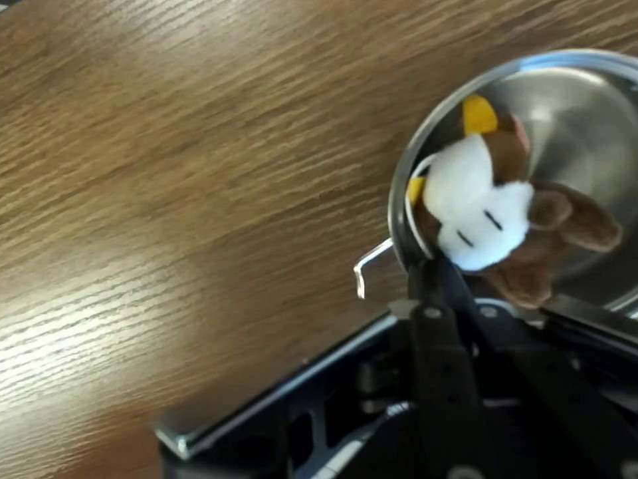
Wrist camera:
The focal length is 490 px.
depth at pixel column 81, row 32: 181 millimeters
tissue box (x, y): not in frame
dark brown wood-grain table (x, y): column 163, row 199
